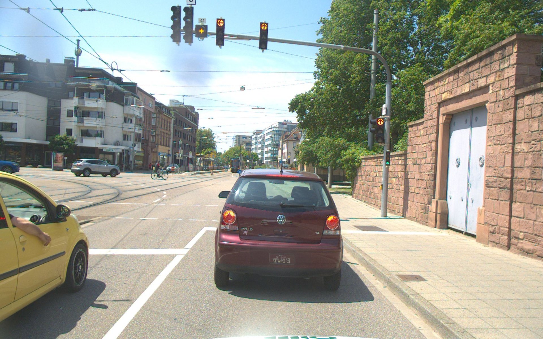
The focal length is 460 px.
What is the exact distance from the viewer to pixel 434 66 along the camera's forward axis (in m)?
24.3

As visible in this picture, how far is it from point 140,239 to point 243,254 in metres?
4.57

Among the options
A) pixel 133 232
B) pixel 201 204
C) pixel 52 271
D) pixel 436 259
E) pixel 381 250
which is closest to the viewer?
pixel 52 271

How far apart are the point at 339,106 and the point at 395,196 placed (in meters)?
11.1

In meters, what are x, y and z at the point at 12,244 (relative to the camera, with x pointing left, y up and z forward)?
(2.26, -0.64, 3.91)

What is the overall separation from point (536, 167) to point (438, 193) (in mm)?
4489

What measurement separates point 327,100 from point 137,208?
13.3 meters

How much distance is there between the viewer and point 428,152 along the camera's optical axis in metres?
12.9

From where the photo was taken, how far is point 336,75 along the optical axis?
2367cm

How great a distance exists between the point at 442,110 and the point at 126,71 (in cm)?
1438

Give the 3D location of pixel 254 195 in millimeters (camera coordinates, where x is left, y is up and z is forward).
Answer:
(275, -348, 5800)

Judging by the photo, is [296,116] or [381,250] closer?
[381,250]

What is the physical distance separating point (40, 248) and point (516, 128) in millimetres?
8024

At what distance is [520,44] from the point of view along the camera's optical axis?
28.0 feet

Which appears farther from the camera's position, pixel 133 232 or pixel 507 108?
pixel 133 232

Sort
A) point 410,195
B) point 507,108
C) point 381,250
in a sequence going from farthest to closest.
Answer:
point 410,195, point 507,108, point 381,250

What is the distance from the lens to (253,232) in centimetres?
537

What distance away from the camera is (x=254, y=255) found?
525 cm

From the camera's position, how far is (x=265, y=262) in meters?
5.27

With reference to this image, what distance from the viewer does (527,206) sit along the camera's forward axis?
8091 millimetres

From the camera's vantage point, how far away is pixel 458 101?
11.3 metres

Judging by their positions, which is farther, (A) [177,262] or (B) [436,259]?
(B) [436,259]

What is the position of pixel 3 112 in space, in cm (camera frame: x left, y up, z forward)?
(3811, 722, 6397)
